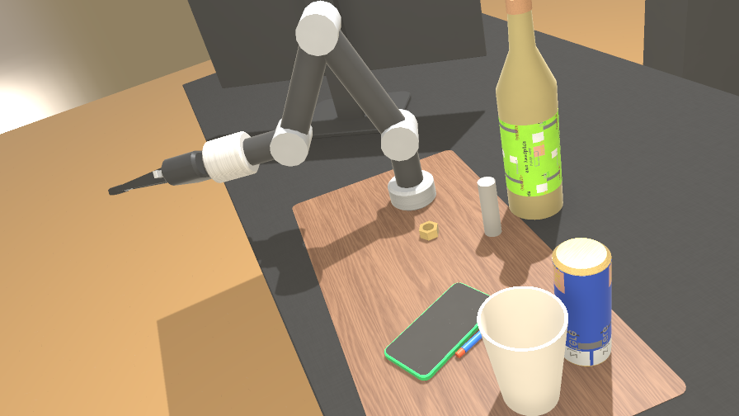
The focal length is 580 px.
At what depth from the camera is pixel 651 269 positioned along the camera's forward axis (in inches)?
27.32

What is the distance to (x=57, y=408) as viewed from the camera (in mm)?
1958

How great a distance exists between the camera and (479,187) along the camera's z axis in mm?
770

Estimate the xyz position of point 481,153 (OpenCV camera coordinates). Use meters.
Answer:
(0.191, -0.093, 0.998)

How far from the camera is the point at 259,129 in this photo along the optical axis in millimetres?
1302

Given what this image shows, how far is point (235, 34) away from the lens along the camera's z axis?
3.902 feet

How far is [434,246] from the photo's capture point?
821mm

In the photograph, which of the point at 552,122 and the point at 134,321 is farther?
the point at 134,321

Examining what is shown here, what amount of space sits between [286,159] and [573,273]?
46.3cm

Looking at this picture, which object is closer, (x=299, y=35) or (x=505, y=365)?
(x=505, y=365)

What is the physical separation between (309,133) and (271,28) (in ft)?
1.302

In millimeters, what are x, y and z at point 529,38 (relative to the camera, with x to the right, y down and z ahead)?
(192, -203, 698)

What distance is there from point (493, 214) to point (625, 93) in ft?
1.488

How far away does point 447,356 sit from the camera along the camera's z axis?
2.123ft

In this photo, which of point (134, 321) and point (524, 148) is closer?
point (524, 148)

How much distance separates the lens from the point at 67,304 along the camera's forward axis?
2450 millimetres

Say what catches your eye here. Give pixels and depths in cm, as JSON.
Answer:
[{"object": "cylinder", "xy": [489, 206], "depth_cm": 78.0}, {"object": "phone", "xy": [437, 332], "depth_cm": 67.8}, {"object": "nut", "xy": [429, 230], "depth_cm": 83.1}, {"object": "can", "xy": [585, 298], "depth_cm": 54.6}]

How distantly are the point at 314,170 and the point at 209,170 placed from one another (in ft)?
0.839
